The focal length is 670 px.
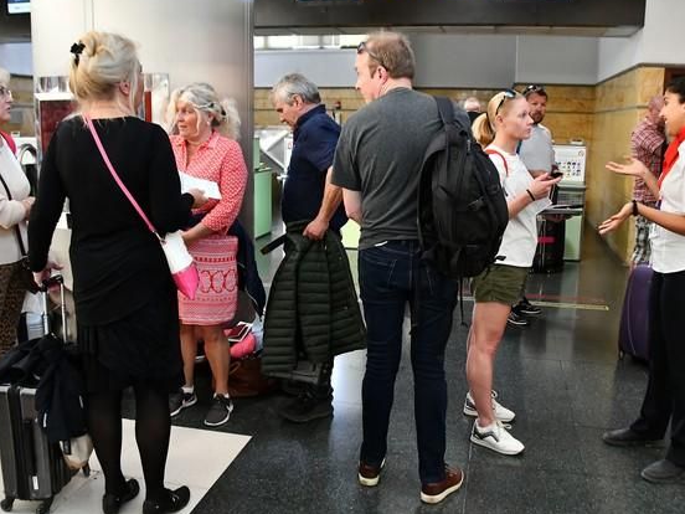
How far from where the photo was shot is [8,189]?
268 cm

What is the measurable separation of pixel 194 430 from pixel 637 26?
5890mm

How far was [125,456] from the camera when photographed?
2.74 m

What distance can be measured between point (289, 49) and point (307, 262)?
9597 mm

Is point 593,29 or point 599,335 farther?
point 593,29

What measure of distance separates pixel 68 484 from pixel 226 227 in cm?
117

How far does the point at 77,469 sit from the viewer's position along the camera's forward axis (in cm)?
236

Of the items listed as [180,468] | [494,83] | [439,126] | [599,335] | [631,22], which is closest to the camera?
[439,126]

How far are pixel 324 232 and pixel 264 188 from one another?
592 cm

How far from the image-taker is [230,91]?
3.54 meters

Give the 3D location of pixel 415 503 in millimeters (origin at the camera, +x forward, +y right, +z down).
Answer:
(2393, 258, 872)

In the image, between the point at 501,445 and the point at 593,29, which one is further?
the point at 593,29

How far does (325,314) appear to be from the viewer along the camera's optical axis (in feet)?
9.51

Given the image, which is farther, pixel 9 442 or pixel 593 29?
pixel 593 29

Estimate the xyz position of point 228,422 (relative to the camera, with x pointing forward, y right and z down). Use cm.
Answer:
(305, -51, 74)

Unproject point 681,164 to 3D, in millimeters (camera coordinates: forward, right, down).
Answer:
(2345, 1197, -326)

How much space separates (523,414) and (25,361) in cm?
216

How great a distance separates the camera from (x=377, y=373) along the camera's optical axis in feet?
7.58

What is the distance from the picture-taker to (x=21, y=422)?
225 cm

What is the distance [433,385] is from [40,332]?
9.68 ft

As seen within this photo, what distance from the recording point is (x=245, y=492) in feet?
8.13

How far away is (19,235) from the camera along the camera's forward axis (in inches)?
107

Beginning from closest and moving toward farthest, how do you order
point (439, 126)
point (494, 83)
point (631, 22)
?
point (439, 126)
point (631, 22)
point (494, 83)
